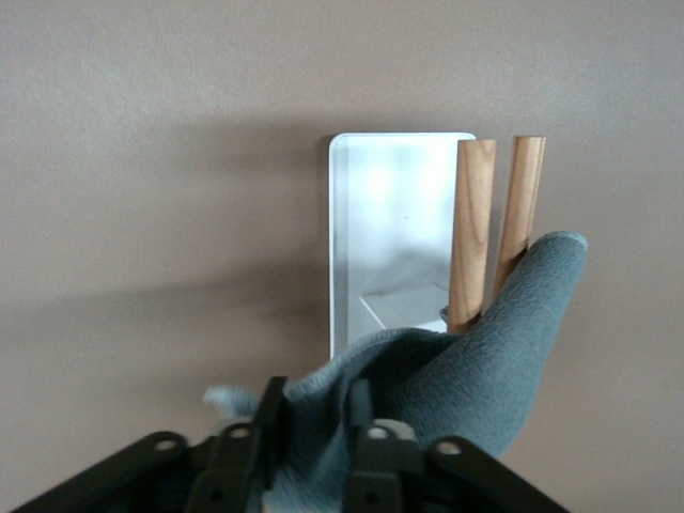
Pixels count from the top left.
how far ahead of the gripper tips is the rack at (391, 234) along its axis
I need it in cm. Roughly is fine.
14 cm
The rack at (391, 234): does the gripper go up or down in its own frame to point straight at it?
up
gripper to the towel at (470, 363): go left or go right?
right
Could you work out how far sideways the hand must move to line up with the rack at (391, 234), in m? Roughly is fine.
right 0.04 m
